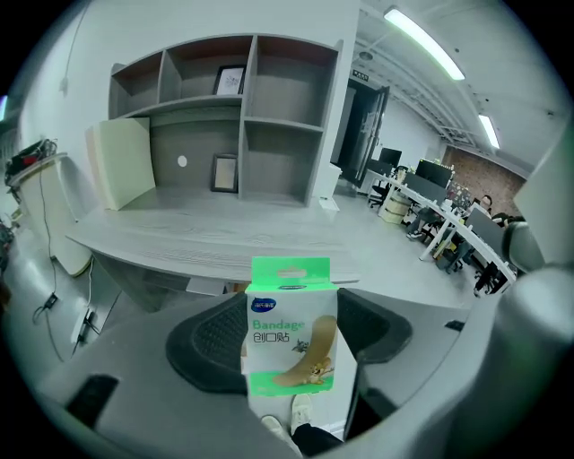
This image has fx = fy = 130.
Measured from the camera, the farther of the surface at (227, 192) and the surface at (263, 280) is the surface at (227, 192).
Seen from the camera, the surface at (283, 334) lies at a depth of 3 inches.
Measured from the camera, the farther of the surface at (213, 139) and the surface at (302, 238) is the surface at (213, 139).
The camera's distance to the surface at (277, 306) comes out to 3 inches.
